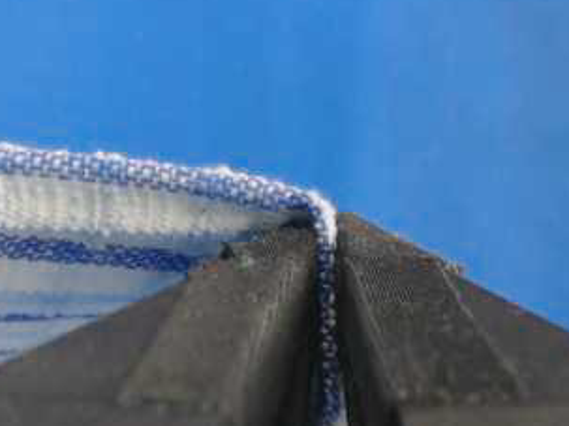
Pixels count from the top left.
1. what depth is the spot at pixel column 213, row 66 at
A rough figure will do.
About 35 cm.
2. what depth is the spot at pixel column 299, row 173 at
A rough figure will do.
About 34 cm.
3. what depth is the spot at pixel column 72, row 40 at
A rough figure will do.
About 34 cm.
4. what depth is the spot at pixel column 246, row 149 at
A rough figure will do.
About 34 cm.
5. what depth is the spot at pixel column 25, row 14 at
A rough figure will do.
About 35 cm.
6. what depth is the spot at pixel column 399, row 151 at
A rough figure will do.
About 35 cm.
